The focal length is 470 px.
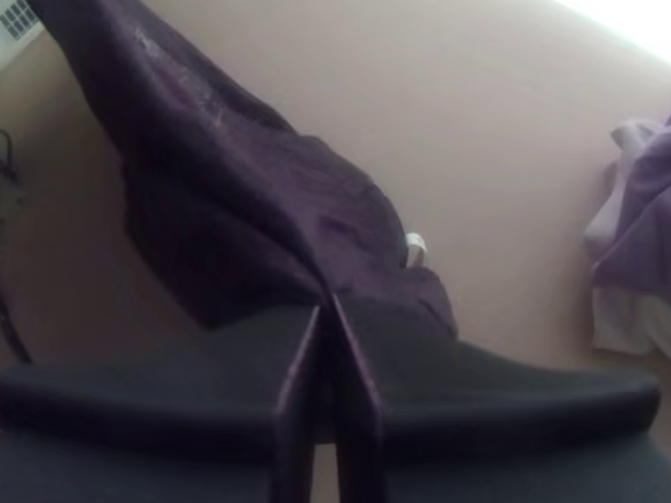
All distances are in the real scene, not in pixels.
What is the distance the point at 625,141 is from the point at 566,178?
0.237ft

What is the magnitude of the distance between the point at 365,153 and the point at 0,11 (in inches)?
40.59

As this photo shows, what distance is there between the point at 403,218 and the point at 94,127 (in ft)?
1.360

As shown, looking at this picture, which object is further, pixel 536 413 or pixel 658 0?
pixel 658 0

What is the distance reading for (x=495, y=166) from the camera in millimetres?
435

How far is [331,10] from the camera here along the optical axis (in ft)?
1.795

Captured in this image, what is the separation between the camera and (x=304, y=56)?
0.524 m

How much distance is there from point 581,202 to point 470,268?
5.11 inches

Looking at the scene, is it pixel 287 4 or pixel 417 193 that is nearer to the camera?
pixel 417 193

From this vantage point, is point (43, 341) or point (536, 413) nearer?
point (536, 413)

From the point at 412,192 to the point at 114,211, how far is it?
1.075ft

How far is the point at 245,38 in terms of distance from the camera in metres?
0.553

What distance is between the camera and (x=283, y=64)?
525 mm

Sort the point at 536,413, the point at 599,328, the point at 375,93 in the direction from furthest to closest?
1. the point at 375,93
2. the point at 599,328
3. the point at 536,413

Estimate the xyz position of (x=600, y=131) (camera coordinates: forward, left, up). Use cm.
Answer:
(42.7, -28.1, 11.7)

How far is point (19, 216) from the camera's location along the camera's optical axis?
0.514 meters

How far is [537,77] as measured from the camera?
0.462m

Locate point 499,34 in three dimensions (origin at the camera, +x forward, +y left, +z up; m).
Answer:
(0.492, -0.198, 0.252)

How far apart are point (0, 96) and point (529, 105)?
0.807m

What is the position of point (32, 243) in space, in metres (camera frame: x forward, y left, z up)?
(0.495, 0.374, -0.004)

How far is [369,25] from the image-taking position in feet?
1.725

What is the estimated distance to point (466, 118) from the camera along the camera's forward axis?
0.459 metres

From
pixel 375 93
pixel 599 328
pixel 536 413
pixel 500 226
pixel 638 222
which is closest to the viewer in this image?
pixel 536 413
